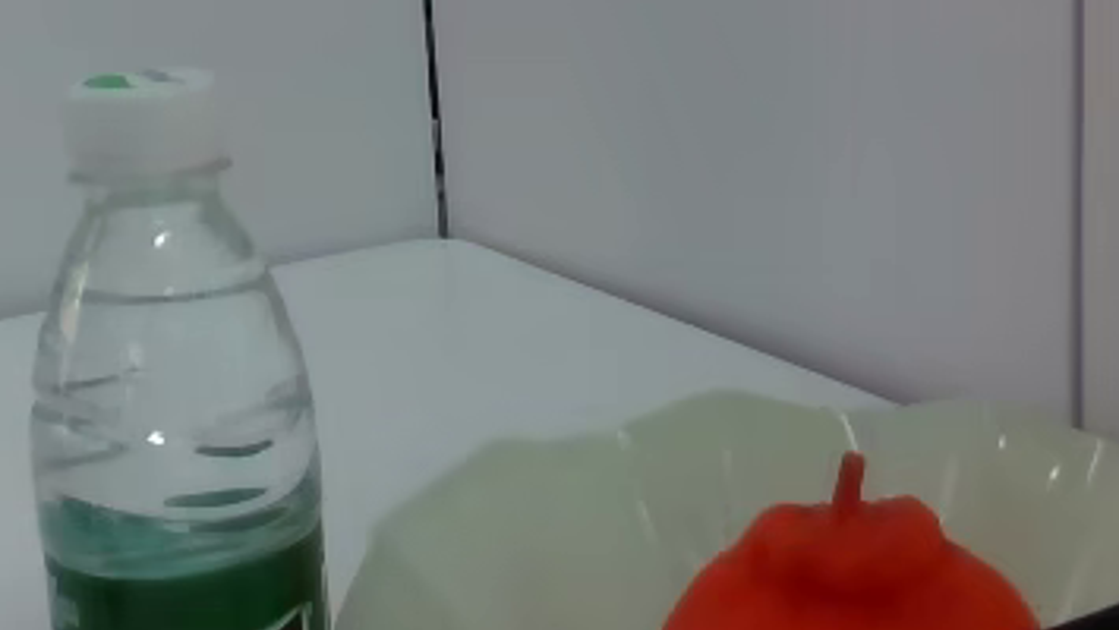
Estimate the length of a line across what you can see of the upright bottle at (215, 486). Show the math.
Physical span ~ 5.8 cm
Opposite edges: (36, 499), (319, 479)
Span in pixels = sqrt((319 - 36)**2 + (499 - 479)**2) = 284 px
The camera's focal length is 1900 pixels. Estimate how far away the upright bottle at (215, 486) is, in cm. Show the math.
Depth = focal length * physical span / span in pixels = 1900 * 5.8 / 284 = 38.8 cm
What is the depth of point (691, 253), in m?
0.812
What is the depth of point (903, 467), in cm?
51.7
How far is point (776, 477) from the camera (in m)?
0.523
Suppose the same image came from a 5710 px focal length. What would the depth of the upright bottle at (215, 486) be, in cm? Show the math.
Depth = focal length * physical span / span in pixels = 5710 * 5.8 / 284 = 116.6 cm
